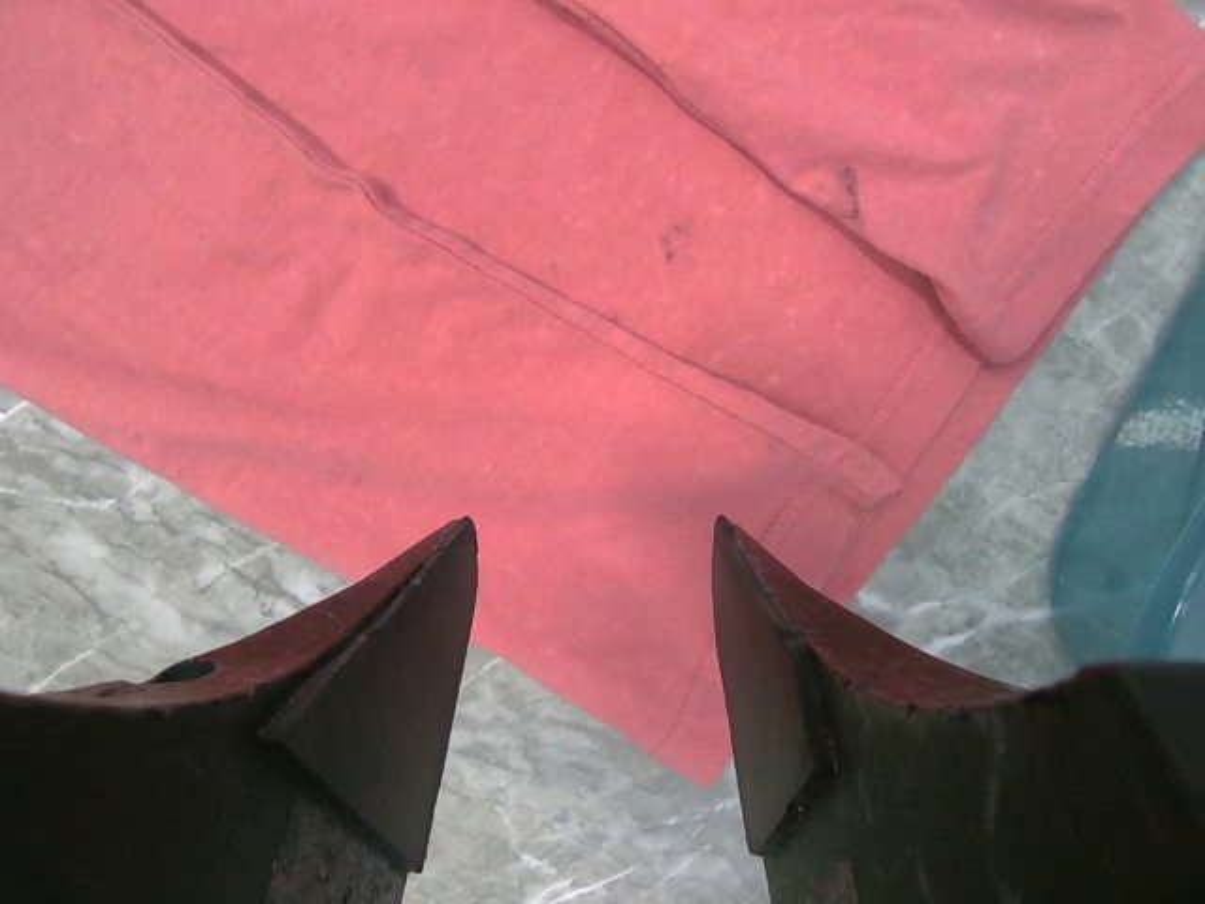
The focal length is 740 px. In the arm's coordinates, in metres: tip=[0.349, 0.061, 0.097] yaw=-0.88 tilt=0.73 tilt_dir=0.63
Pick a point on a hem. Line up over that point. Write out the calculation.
Hem: pixel (776, 533)
Going straight down, the gripper lands at: (589, 467)
Error right in the image ≈ 0.060 m
Error up in the image ≈ -0.023 m
Image right, in the arm's axes = (cos(yaw), sin(yaw)) = (cos(-0.88), sin(-0.88)) = (0.637, -0.771)
Image up, in the arm's axes = (-sin(yaw), cos(yaw)) = (0.771, 0.637)
Move = error right * image right + error up * image up = 0.060 * (0.637, -0.771) + (-0.023) * (0.771, 0.637) = (0.020, -0.061) m
New position = tip + move = (0.349, 0.061) + (0.020, -0.061) = (0.369, 0.000) m
Length of the move = sqrt(0.020^2 + (-0.061)^2) = 0.064 m
Already lined up (within 0.02 m)? 0.064 >= 0.02, so no
